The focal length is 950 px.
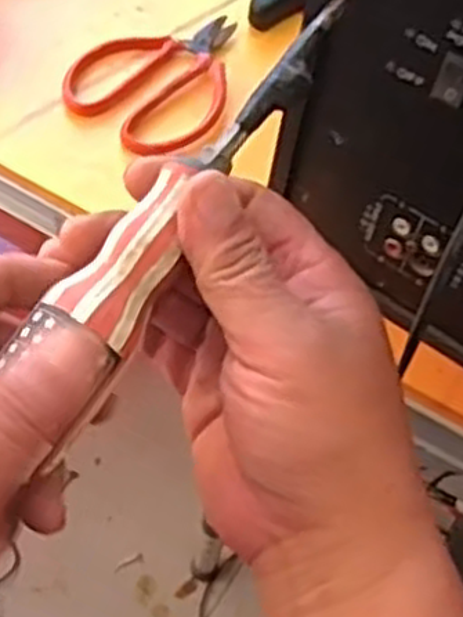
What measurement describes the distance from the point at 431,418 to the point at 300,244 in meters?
0.16

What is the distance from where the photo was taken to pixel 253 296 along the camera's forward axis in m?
0.28

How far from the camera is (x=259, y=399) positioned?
0.28 meters

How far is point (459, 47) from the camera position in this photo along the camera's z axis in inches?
12.89

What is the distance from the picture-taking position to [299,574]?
0.945ft

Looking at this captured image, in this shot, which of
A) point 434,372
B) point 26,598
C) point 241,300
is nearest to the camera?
point 241,300

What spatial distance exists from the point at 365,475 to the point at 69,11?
0.36 m

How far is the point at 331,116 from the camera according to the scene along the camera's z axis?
1.276 feet

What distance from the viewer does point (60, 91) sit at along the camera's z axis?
0.50m

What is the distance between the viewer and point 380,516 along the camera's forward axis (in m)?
0.28

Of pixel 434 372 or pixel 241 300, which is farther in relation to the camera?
pixel 434 372

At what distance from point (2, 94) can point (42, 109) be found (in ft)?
0.09

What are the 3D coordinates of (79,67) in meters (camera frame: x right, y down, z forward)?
(-0.081, -0.127, 0.507)

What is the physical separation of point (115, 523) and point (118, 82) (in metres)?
0.54

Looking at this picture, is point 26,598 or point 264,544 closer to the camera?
point 264,544

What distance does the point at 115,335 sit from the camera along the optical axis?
11.07 inches

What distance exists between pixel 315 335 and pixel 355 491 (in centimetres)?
4.6

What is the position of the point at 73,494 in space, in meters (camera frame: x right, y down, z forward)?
(-0.158, 0.187, 0.935)

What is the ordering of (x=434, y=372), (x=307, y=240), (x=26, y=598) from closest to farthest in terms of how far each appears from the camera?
(x=307, y=240), (x=434, y=372), (x=26, y=598)

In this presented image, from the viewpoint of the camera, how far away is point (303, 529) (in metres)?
0.28

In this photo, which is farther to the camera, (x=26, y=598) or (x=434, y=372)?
(x=26, y=598)

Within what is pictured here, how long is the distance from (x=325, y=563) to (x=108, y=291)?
0.342 feet

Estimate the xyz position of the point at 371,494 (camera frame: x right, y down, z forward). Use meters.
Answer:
(0.040, 0.054, 0.275)
